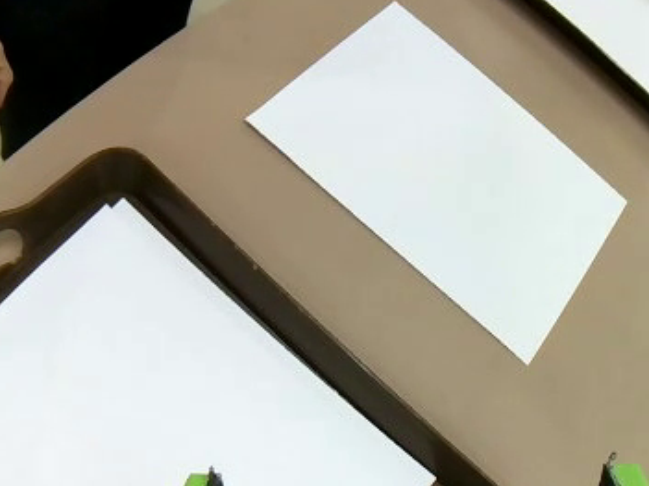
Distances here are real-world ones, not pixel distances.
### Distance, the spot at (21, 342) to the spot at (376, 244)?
0.267 m.

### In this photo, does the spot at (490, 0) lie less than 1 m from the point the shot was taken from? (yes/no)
Yes.

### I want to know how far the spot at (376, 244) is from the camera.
0.505 m.

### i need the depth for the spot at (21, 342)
0.408 m.

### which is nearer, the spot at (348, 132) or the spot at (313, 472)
The spot at (313, 472).

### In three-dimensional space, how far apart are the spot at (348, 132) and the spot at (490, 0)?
0.249 m.

